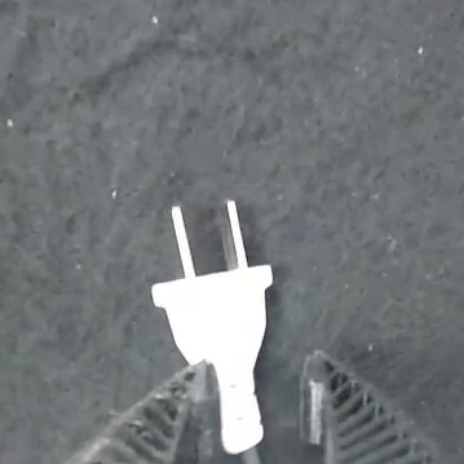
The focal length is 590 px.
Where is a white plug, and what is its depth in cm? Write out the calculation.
Location: (215, 310)
Edge pixels: (170, 323), (264, 328)
Span in pixels = sqrt((264 - 170)**2 + (328 - 323)**2) = 94 px
Actual span ~ 2.0 cm
Distance from the camera = focal length * actual span / span in pixels = 590 * 2.0 / 94 = 12.6 cm
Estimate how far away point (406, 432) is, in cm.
10.2
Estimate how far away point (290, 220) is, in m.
0.13
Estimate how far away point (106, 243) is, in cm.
12.8
